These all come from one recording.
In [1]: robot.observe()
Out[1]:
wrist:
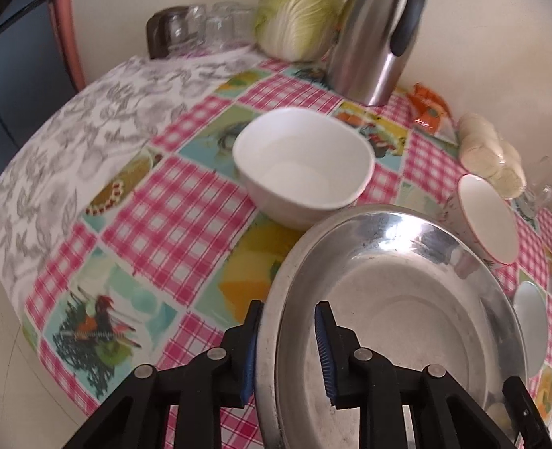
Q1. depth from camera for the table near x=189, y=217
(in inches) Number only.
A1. 8.7

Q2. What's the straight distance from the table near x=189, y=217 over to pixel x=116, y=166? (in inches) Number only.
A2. 5.2

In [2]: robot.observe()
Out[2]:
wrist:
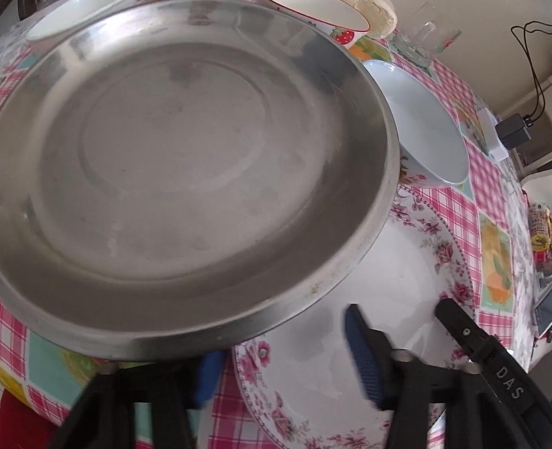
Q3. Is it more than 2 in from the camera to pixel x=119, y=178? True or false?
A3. true

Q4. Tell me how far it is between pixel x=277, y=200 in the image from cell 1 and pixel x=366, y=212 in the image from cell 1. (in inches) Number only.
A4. 2.5

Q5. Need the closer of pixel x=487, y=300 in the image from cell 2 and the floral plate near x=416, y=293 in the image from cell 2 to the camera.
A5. floral plate near x=416, y=293 in the image from cell 2

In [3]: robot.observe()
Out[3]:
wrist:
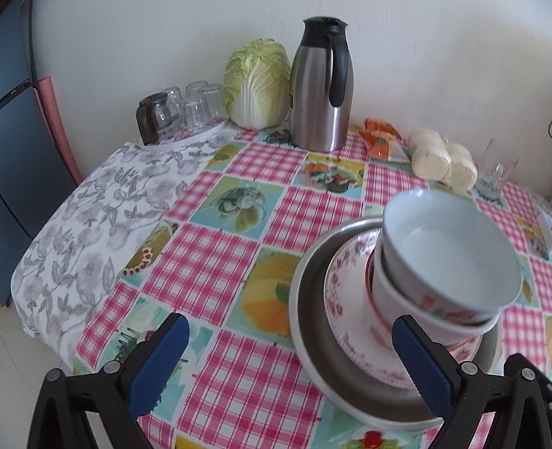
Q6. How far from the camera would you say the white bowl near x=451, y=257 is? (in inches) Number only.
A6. 6.0

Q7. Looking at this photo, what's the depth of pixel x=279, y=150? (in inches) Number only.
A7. 19.0

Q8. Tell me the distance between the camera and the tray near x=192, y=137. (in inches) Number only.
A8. 20.3

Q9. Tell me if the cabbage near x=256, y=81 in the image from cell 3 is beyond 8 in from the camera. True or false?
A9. true

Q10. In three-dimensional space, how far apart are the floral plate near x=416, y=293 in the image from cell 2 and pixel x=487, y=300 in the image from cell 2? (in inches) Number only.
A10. 5.7

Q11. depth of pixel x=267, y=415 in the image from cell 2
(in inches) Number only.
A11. 3.4

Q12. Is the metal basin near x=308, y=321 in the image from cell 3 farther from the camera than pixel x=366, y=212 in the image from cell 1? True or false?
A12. true

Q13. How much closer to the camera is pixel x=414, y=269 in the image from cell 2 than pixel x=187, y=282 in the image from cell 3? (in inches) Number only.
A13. 5.0

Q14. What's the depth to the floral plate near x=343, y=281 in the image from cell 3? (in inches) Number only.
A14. 9.3

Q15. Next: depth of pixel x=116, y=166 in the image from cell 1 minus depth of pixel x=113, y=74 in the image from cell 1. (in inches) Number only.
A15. -5.0

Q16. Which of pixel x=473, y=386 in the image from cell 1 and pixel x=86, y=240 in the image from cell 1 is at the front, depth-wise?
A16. pixel x=473, y=386 in the image from cell 1

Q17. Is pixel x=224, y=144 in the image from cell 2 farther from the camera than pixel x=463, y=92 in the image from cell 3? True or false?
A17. false

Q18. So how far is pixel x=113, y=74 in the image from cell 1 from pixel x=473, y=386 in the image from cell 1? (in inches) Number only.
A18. 28.8

